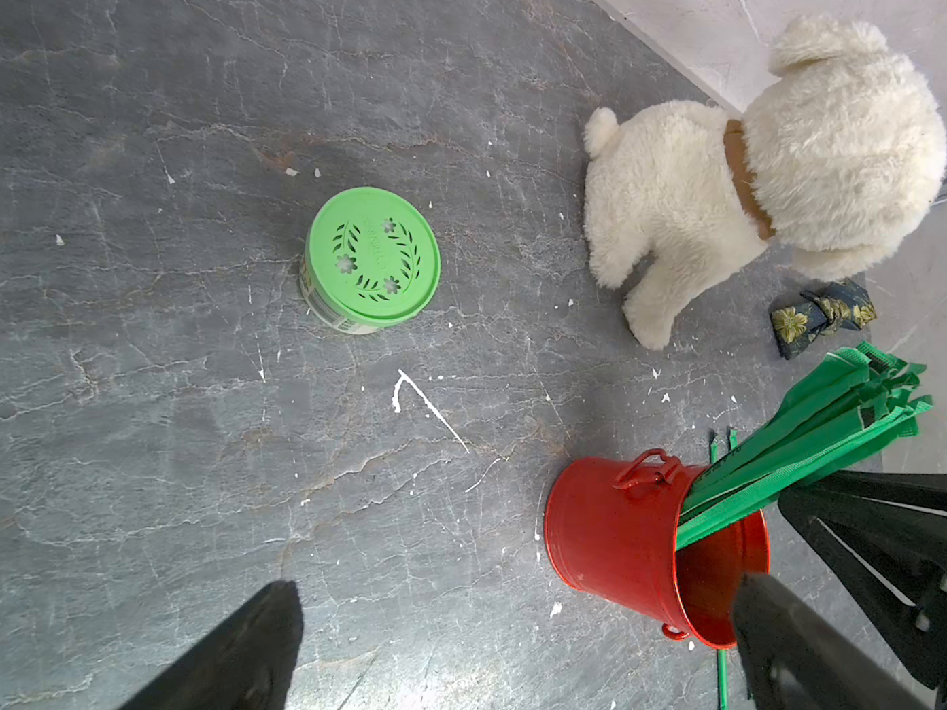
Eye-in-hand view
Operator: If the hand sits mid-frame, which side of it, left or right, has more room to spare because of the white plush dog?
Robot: Left
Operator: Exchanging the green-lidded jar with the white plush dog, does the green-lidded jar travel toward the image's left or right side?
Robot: Right
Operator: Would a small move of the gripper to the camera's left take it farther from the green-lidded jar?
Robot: No
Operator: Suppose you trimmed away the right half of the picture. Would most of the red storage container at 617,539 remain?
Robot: No
